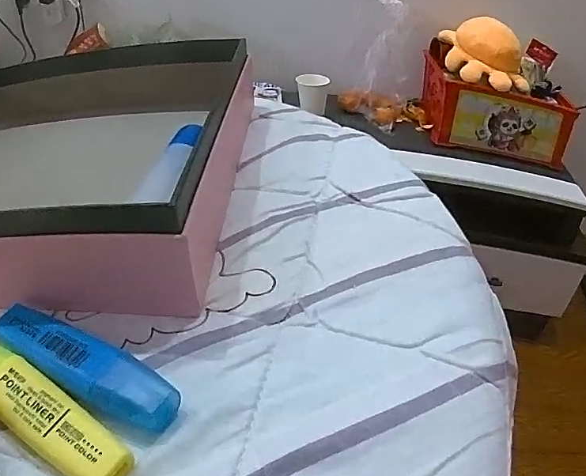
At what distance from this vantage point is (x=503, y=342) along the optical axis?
0.22m

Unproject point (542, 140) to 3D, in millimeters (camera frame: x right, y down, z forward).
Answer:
(558, -250, 983)

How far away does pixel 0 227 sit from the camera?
183 millimetres

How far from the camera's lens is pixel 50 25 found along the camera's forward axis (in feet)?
3.51

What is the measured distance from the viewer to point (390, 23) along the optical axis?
38.75 inches

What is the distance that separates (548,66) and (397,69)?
1.274ft

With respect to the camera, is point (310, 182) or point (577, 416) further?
point (577, 416)

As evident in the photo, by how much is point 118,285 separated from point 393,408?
12.5cm

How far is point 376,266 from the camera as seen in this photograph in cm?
23.8

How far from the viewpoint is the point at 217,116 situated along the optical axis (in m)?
0.25

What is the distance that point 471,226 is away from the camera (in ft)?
3.27

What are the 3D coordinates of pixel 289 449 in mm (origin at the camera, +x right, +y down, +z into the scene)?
(0, 73, 160)

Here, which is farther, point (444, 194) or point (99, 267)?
point (444, 194)

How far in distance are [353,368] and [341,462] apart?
0.138ft

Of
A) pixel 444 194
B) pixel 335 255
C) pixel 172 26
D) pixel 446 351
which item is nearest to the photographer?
pixel 446 351

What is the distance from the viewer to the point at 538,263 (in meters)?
1.01

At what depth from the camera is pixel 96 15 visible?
107.4cm

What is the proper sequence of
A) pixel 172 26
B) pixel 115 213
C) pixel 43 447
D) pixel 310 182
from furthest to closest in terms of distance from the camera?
pixel 172 26 > pixel 310 182 > pixel 115 213 > pixel 43 447

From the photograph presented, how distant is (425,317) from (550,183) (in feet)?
3.02

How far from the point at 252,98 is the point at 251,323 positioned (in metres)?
0.22

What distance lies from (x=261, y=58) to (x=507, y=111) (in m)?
0.57

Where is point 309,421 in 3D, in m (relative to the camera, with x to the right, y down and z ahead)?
(0.007, 0.066, 0.170)

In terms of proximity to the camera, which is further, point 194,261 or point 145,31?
point 145,31
